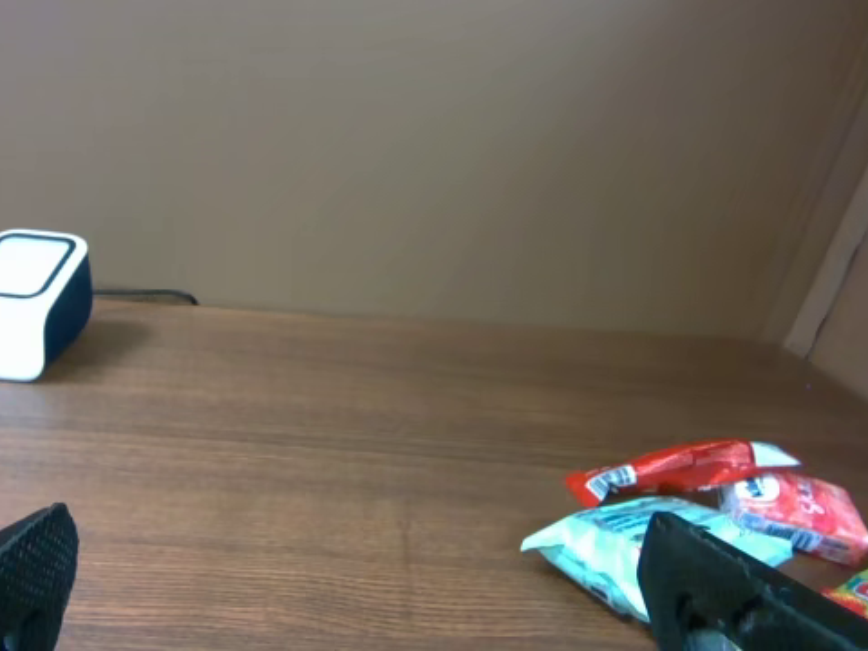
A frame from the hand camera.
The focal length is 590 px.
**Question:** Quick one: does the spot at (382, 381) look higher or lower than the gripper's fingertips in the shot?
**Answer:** higher

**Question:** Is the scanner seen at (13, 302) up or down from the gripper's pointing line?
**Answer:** down

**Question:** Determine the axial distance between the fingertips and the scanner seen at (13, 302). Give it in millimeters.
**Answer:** 339 millimeters

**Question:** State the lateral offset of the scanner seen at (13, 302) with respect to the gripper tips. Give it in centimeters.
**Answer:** 27 centimeters left

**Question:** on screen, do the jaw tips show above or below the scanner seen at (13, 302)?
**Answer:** below

